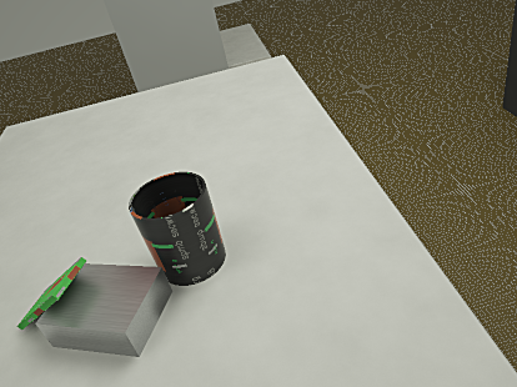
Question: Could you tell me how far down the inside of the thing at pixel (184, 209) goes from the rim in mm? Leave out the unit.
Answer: 82

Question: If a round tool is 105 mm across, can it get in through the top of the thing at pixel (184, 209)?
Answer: no

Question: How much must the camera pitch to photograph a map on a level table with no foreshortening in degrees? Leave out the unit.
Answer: 55

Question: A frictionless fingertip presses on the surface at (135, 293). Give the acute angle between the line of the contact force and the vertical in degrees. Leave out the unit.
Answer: 0

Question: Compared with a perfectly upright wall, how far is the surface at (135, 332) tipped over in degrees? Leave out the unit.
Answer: 0

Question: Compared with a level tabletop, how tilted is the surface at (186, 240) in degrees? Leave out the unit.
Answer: 88

